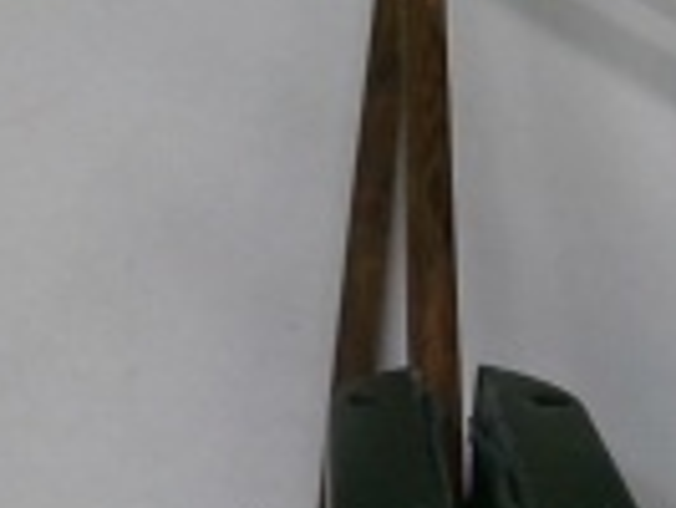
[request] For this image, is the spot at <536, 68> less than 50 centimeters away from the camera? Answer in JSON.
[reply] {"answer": true}
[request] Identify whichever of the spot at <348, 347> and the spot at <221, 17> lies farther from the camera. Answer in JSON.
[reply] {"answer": "spot at <221, 17>"}
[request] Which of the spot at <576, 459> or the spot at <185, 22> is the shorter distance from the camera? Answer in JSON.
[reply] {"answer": "spot at <576, 459>"}
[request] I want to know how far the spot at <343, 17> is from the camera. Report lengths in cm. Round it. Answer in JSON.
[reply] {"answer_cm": 20}
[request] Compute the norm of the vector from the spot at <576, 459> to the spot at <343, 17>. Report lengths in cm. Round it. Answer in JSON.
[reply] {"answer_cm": 13}
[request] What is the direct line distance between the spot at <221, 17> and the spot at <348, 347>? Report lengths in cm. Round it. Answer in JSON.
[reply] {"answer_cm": 7}
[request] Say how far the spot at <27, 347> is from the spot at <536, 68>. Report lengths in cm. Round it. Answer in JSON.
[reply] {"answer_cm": 9}
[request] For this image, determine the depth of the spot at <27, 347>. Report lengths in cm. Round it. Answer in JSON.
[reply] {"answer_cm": 17}
